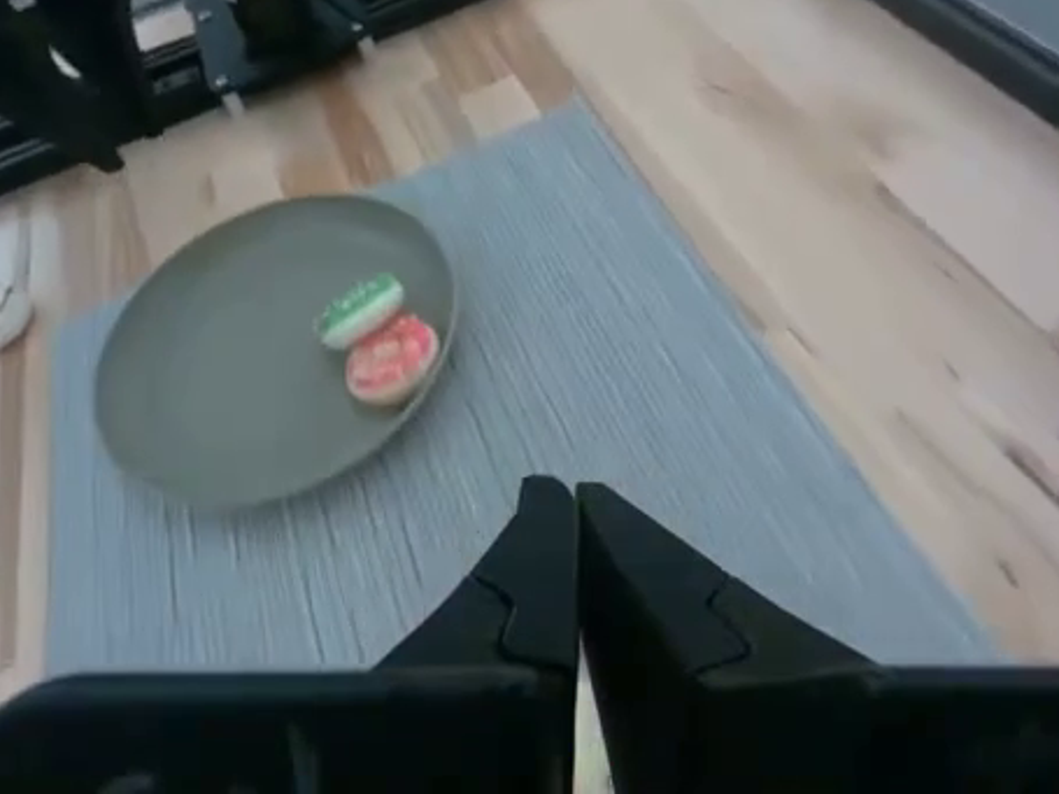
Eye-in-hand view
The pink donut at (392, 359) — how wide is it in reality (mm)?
49 millimetres
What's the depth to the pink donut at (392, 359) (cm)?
36.1 centimetres
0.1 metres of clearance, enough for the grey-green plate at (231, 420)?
no
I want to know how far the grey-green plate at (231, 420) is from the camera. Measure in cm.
38.2 centimetres
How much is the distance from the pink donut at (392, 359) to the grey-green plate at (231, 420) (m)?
0.092 metres
